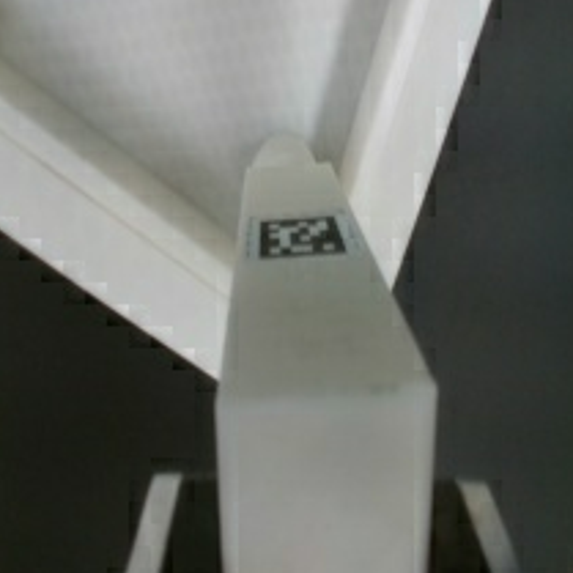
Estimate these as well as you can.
<question>Which is farther out, the point at [15, 47] or the point at [37, 368]? Tell me briefly.</question>
<answer>The point at [37, 368], I'd say.</answer>
<question>Which has the larger depth value, the point at [544, 398] or the point at [176, 163]? Tell me briefly.</question>
<answer>Looks like the point at [544, 398].</answer>
<question>Check: the point at [138, 220] nearer than 70 mm to camera?</question>
<answer>No</answer>
<question>Camera distance of the point at [472, 300] (mm)? Tell me briefly.</question>
<answer>About 215 mm.</answer>
<question>Tell me the distance from the camera to the point at [165, 300]. (Unit: mm) Tell me briefly.</question>
<answer>The point at [165, 300] sits about 176 mm away.</answer>
